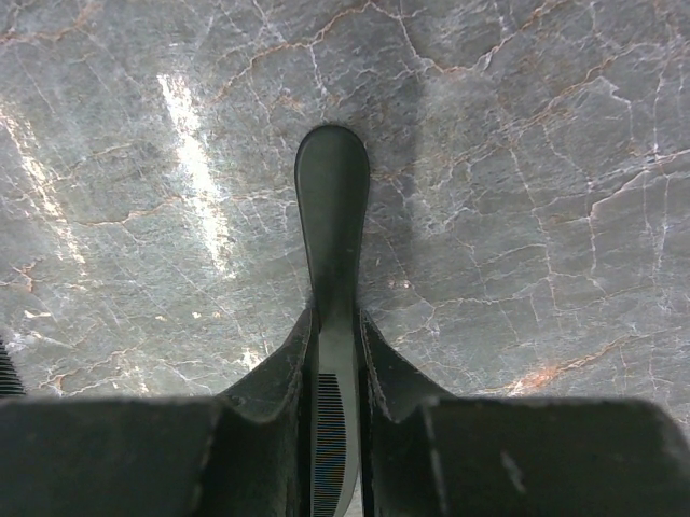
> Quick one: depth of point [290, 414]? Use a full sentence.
From where the picture was taken, point [290, 414] is about 6 centimeters away.
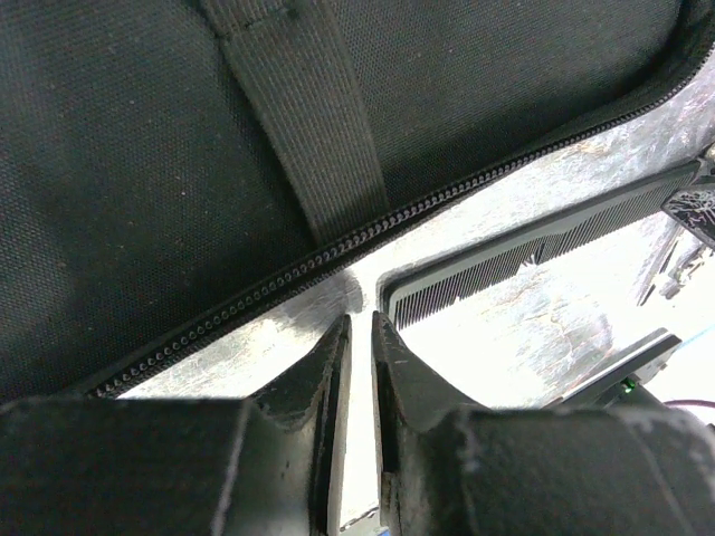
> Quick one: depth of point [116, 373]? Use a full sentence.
From where the picture was taken, point [116, 373] is about 9 centimeters away.
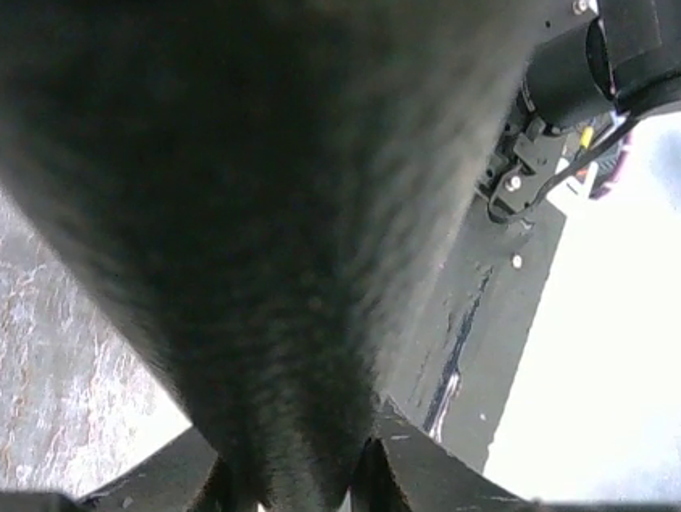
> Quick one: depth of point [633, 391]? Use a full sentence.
From where the picture was taken, point [633, 391] is about 51 centimeters away.
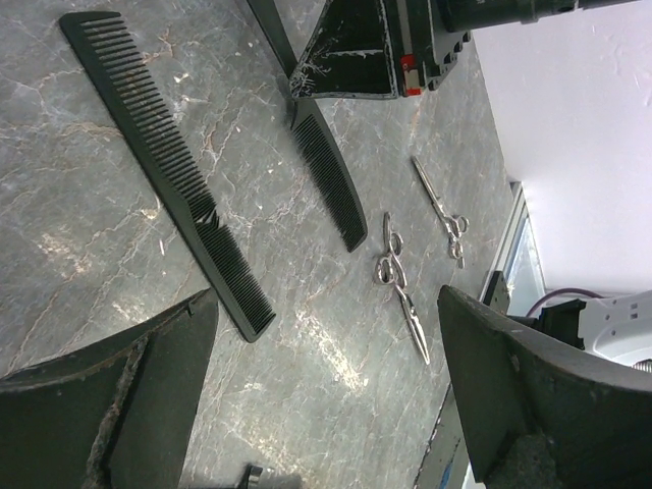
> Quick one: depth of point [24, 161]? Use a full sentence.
From where the picture was taken, point [24, 161] is about 16 centimeters away.
